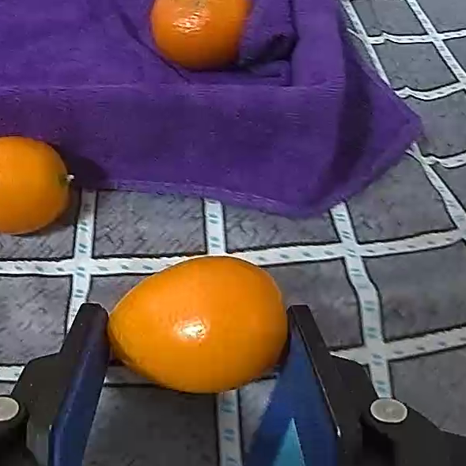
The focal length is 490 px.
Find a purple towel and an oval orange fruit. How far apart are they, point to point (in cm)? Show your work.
Purple towel: at (7, 18), depth ≈ 23.0 cm
Oval orange fruit: at (205, 325), depth ≈ 9.5 cm
Offset in the image plane ≈ 15.5 cm
Depth offset = 23.0 − 9.5 = 13.5 cm
Total distance = √(offset in the image plane² + depth offset²) = √(15.5² + 13.5²) = 20.6 cm
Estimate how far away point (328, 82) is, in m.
0.147
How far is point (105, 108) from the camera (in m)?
0.145
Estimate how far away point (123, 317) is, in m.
0.105
